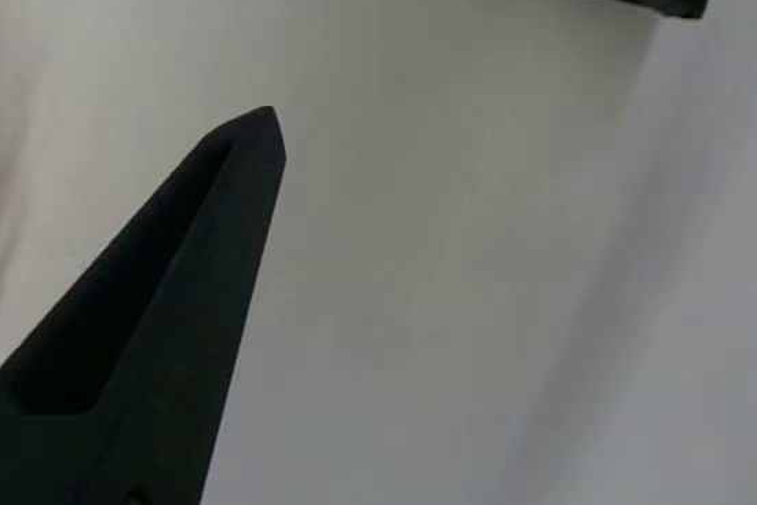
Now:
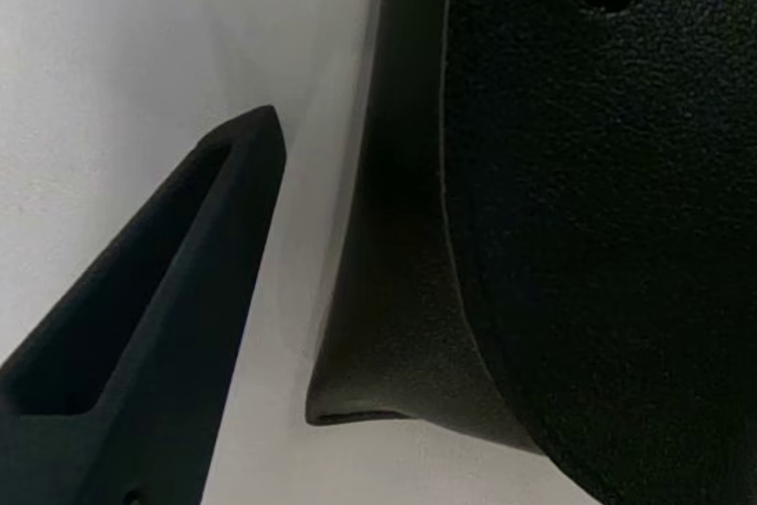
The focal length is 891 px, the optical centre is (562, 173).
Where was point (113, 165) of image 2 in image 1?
out of view
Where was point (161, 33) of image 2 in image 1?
out of view
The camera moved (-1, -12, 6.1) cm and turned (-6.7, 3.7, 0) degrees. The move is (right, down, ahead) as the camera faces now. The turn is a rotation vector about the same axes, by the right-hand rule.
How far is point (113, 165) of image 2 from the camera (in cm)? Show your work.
Match in image 1: out of view, so can't triangulate
Estimated depth ≈ 12.2 cm
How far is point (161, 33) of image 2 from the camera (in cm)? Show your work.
Match in image 1: out of view, so can't triangulate
Estimated depth ≈ 11.7 cm
